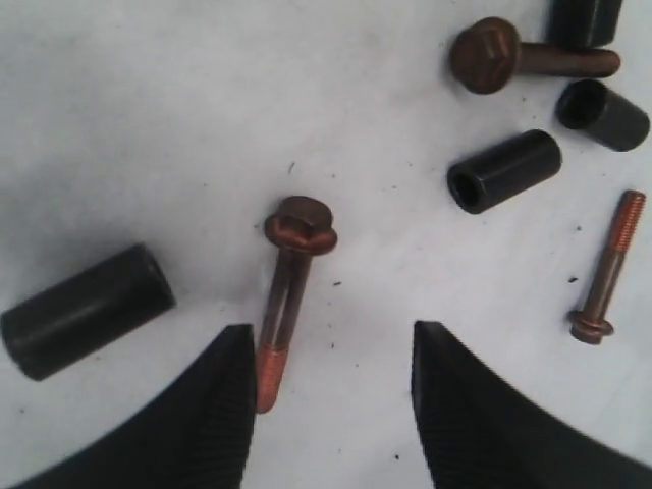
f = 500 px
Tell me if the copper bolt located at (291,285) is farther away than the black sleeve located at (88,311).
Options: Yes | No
Yes
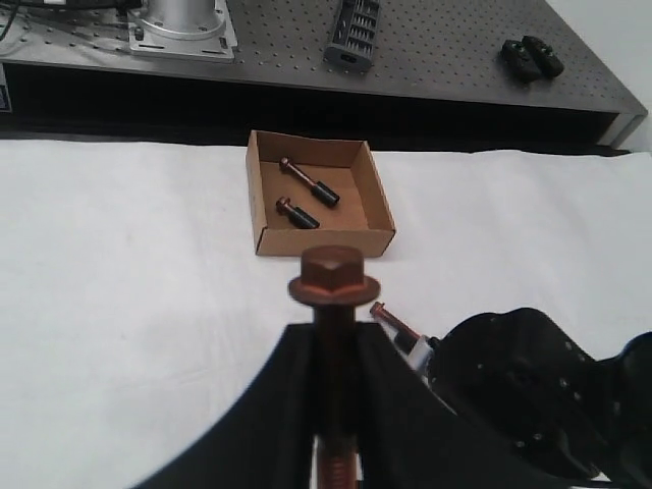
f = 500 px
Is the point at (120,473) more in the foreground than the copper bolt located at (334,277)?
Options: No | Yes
No
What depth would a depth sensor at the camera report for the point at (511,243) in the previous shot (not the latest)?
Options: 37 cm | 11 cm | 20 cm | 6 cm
20 cm
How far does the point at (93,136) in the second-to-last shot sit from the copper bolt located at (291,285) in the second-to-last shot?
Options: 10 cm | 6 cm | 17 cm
6 cm
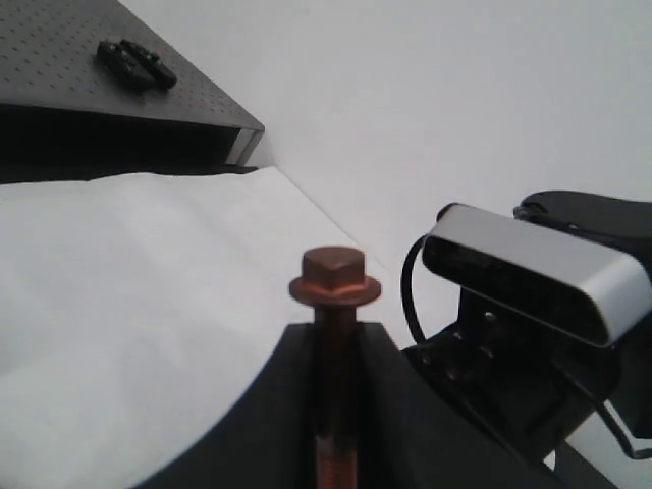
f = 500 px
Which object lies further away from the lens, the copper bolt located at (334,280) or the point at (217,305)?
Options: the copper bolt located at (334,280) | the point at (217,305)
the point at (217,305)
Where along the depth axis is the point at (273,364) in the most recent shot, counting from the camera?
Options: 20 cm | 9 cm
9 cm
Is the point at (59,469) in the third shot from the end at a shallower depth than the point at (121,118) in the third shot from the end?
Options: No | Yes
Yes
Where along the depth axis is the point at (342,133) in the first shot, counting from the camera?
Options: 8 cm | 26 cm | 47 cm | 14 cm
14 cm
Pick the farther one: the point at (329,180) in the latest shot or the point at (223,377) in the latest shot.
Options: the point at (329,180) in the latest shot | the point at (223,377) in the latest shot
the point at (329,180) in the latest shot
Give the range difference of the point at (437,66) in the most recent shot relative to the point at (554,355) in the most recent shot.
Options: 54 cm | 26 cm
54 cm
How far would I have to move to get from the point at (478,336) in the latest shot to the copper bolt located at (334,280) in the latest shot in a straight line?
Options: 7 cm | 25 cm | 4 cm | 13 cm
13 cm
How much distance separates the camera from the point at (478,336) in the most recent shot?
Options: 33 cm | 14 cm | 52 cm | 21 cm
21 cm
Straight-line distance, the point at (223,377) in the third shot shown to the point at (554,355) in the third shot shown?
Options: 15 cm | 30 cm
30 cm
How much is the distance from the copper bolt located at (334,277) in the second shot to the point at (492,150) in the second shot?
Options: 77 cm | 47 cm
77 cm
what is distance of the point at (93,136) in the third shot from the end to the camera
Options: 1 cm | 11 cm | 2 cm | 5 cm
11 cm
